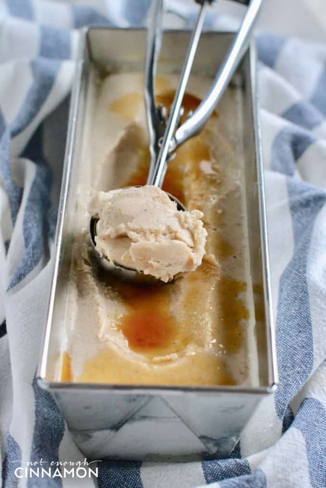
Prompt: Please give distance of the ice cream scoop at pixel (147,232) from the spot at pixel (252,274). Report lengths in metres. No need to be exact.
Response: ~0.06 m

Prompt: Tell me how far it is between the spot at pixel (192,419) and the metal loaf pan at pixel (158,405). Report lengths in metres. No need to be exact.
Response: ~0.02 m

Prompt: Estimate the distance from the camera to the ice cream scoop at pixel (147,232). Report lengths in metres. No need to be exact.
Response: ~0.45 m

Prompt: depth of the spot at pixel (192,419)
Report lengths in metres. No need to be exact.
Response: ~0.42 m

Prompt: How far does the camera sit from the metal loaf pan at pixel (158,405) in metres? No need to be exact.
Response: ~0.41 m

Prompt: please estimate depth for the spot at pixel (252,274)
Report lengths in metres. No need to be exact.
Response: ~0.47 m

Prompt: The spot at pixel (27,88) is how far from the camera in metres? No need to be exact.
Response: ~0.59 m

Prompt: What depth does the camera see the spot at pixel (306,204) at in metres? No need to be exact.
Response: ~0.54 m

